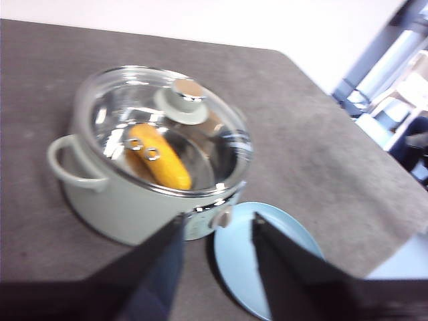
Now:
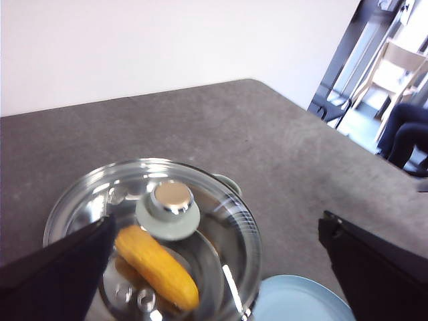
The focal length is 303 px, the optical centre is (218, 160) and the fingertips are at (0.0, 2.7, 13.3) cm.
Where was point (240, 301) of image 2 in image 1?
[223, 184]
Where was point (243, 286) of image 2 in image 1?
[228, 177]
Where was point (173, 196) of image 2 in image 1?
[189, 90]
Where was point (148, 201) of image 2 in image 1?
[168, 92]
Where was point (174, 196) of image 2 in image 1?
[190, 89]
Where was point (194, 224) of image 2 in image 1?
[200, 119]
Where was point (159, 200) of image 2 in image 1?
[177, 88]
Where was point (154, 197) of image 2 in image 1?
[174, 86]
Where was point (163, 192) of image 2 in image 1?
[182, 84]
